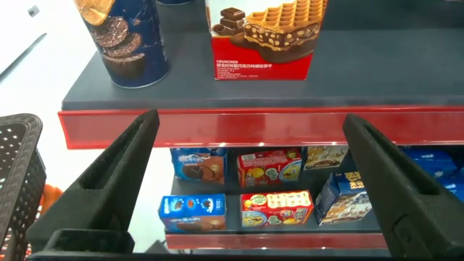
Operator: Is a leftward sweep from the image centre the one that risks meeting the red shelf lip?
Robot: No.
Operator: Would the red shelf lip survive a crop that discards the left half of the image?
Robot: Yes.
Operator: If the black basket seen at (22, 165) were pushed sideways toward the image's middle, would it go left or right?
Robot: Right.
